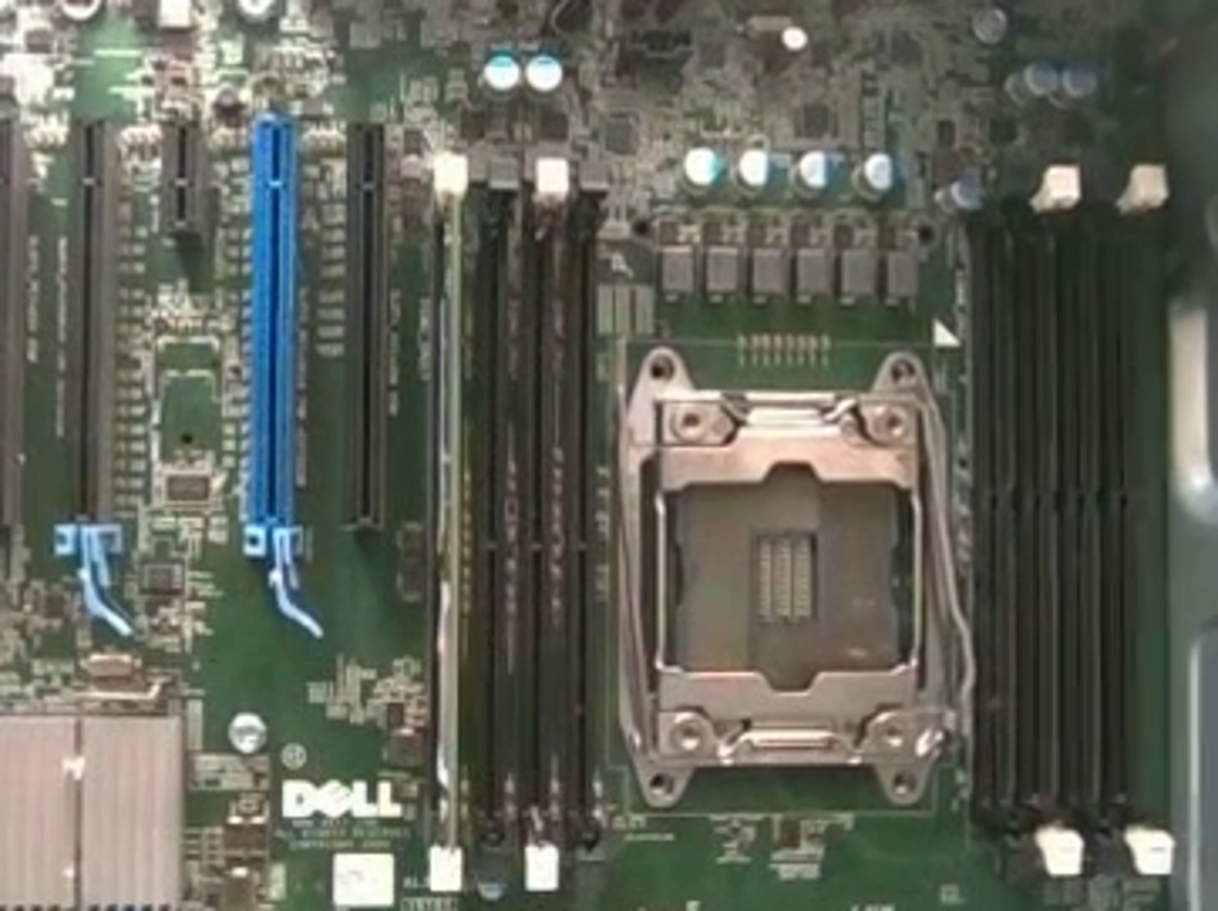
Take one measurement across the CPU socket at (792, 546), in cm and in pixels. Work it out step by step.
Real size ≈ 8.4 cm
Opposite edges: (792, 391), (792, 764)
Size in the image = 764 - 391 = 373 px
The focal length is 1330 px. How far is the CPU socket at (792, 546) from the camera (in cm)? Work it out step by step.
Distance from the camera = focal length · real size / size in the image = 1330 · 8.4 / 373 = 30.0 cm
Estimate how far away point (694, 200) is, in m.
0.306
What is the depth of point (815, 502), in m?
0.301
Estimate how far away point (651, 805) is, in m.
0.299
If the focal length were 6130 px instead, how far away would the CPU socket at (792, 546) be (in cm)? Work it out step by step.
Distance from the camera = focal length · real size / size in the image = 6130 · 8.4 / 373 = 138.0 cm
